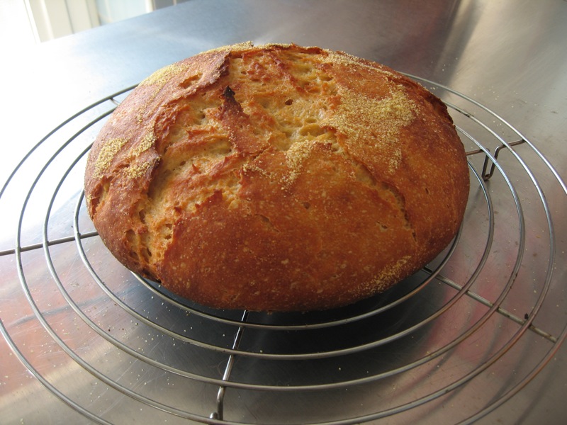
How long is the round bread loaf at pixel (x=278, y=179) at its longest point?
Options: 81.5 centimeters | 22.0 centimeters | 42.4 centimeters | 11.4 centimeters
22.0 centimeters
